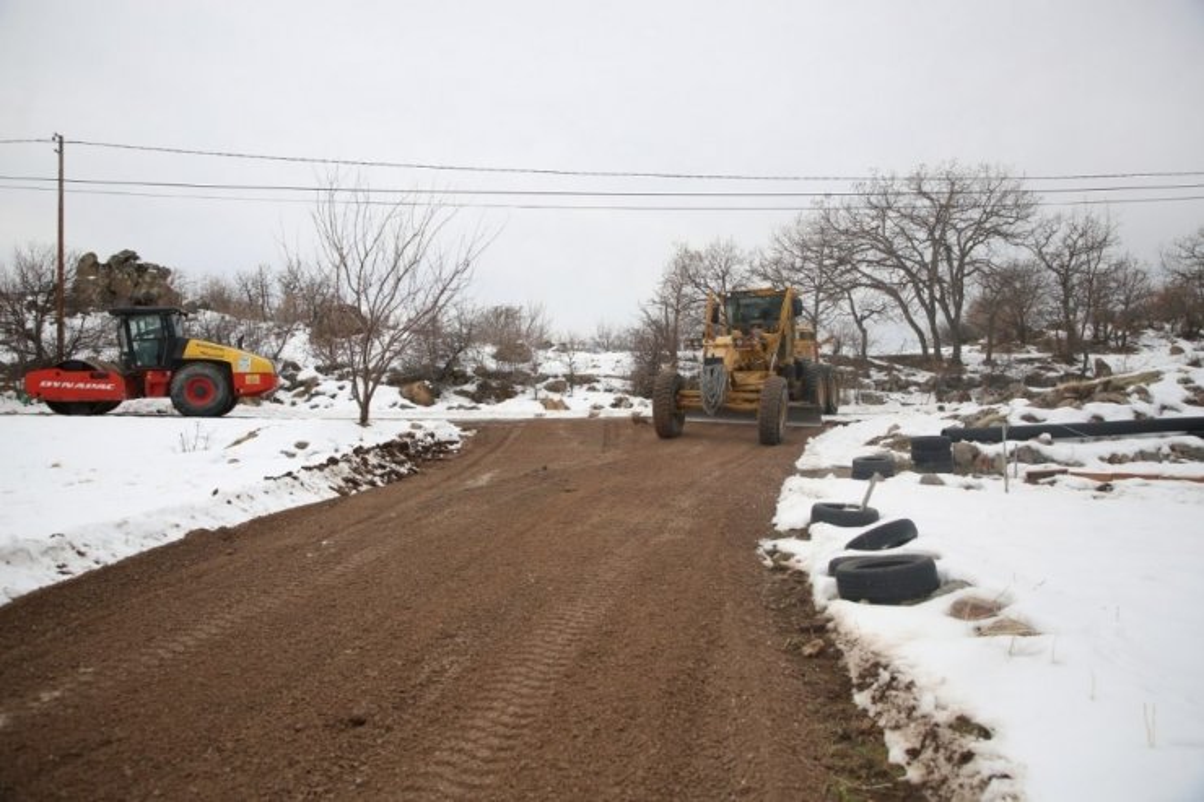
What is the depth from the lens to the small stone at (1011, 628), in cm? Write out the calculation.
Edges: (974, 631), (1039, 631)
True span across the line of sight ≈ 32.5 cm
Span in the image = 1039 - 974 = 65 px
Focal length ≈ 620 px
Depth = focal length × true span / span in the image = 620 × 32.5 / 65 = 310.0 cm
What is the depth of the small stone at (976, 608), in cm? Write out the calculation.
Edges: (948, 608), (1003, 608)
True span across the line of sight ≈ 30.3 cm
Span in the image = 1003 - 948 = 55 px
Depth = focal length × true span / span in the image = 620 × 30.3 / 55 = 341.6 cm
